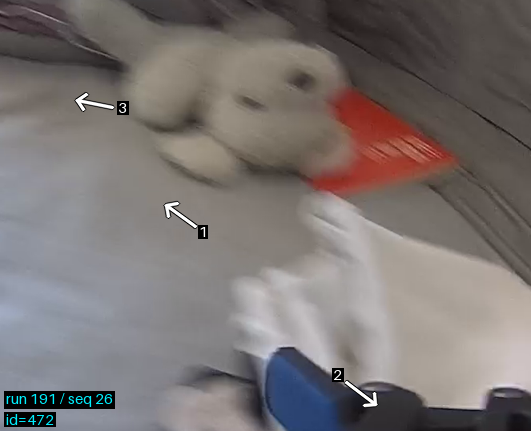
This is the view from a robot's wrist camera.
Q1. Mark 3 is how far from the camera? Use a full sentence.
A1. Along the camera's viewing axis, mark 3 is 590 millimetres out.

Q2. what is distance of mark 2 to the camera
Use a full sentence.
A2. The distance from the camera to mark 2 comes out to 94 millimetres.

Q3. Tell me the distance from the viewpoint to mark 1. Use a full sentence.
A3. From the viewpoint of this photo, mark 1 is 447 millimetres away.

